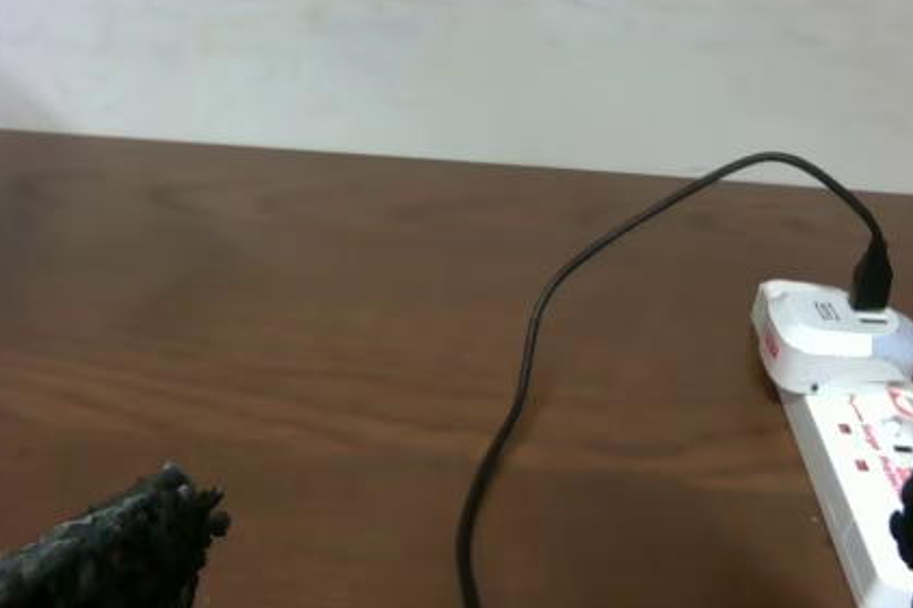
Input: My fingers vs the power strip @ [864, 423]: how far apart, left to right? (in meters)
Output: Right: 0.148 m
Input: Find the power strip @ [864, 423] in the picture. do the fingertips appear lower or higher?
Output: Lower
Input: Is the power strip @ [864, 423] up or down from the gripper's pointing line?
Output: Down
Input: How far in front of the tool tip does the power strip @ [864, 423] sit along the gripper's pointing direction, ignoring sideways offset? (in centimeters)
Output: 18.6 cm
